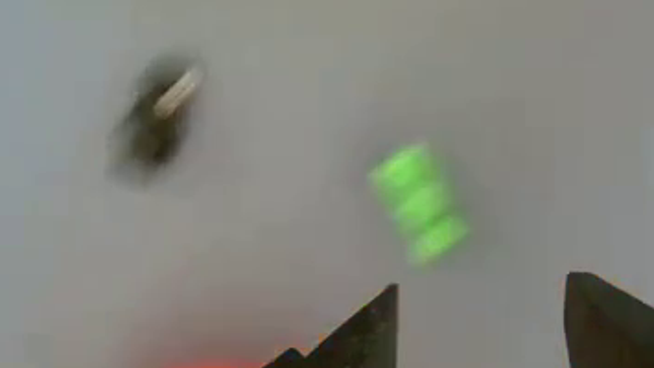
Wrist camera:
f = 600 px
the spot at pixel (559, 194) depth (m): 0.193
distance to the spot at pixel (314, 181) minus distance to the spot at pixel (376, 332) (m): 0.121
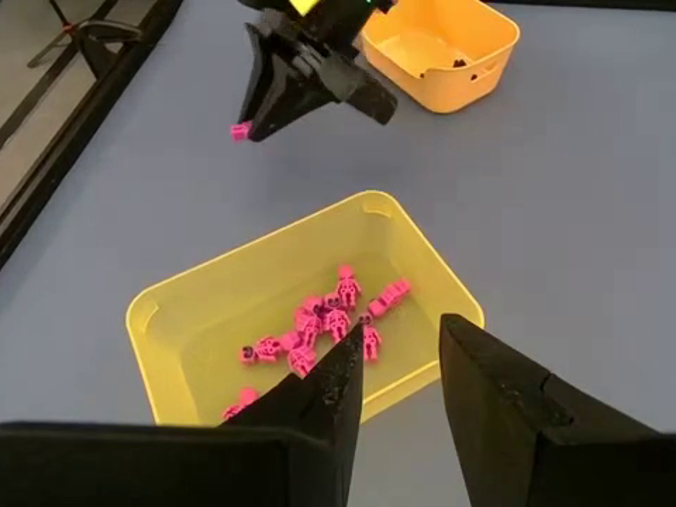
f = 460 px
the spot at pixel (572, 465) depth (m): 0.051
